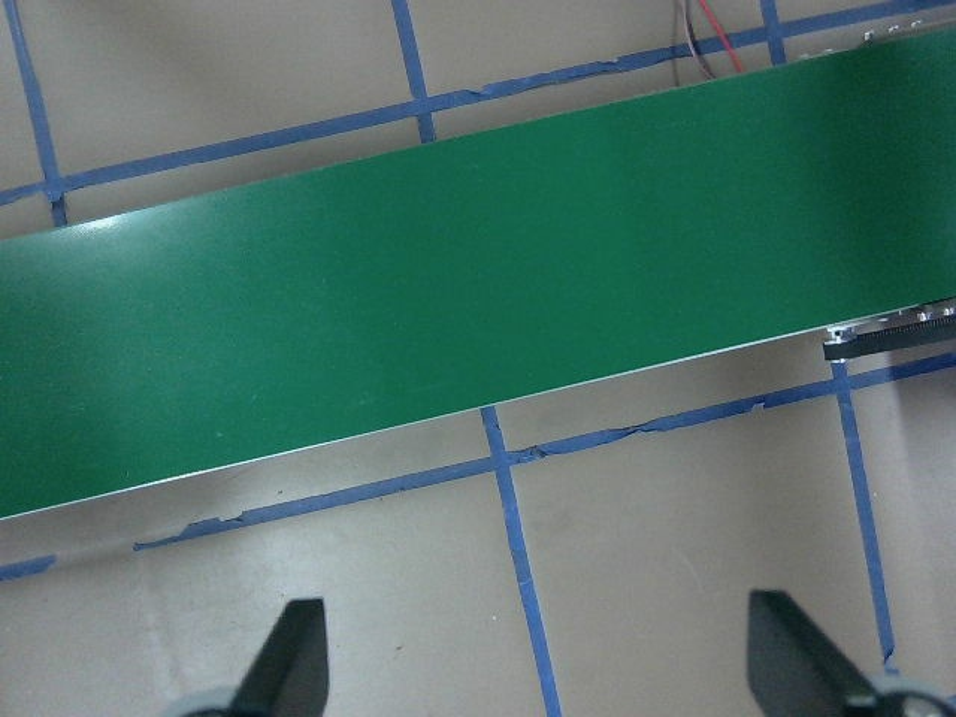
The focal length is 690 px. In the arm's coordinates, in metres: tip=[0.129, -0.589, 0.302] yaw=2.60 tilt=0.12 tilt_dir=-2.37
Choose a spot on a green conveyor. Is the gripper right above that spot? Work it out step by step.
Green conveyor: pixel (456, 275)
Where the gripper would land: (486, 448)
Offset right in the image ≈ -0.018 m
Offset up in the image ≈ 0.107 m
Image right, in the arm's axes = (cos(yaw), sin(yaw)) = (cos(2.60), sin(2.60)) = (-0.857, 0.516)
Image up, in the arm's axes = (-sin(yaw), cos(yaw)) = (-0.516, -0.857)
Move = offset right * image right + offset up * image up = -0.018 * (-0.857, 0.516) + 0.107 * (-0.516, -0.857) = (-0.040, -0.101) m
New position = tip + move = (0.129, -0.589) + (-0.040, -0.101) = (0.089, -0.690) m
Distance to move = sqrt((-0.040)^2 + (-0.101)^2) = 0.109 m
Lined up (within 0.02 m)? 0.109 >= 0.02, so no
